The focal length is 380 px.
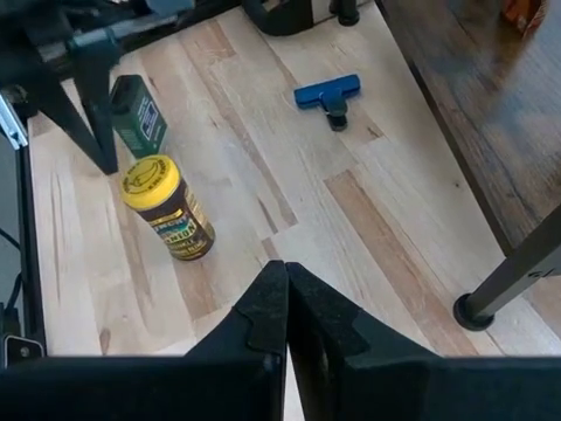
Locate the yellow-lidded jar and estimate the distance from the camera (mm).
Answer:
(171, 209), 298 mm

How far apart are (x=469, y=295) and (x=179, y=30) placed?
53.5 cm

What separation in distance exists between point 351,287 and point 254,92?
0.279 metres

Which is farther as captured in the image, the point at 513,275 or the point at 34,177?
the point at 34,177

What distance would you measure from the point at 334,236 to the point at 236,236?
97 millimetres

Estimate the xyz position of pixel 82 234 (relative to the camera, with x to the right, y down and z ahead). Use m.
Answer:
(-0.223, 0.027, 0.406)

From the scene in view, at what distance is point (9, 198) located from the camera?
141.5 centimetres

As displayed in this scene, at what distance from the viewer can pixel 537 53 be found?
30.7 centimetres

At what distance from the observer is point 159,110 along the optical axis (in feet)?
1.615

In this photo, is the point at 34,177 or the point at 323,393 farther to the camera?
the point at 34,177

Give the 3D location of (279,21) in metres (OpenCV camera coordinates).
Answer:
(-0.002, -0.256, 0.512)

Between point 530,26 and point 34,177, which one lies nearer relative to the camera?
point 530,26

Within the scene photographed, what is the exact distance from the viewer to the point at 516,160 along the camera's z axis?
261mm

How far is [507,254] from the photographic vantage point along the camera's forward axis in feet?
0.793

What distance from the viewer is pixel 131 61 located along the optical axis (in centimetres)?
55.7

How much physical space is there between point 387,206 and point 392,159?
0.058 metres

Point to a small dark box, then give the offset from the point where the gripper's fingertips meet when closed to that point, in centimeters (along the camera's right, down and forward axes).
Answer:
(140, 115), offset (-15.7, -12.5, 29.9)

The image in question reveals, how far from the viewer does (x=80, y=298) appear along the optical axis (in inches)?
14.43

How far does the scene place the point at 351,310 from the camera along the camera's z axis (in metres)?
0.075
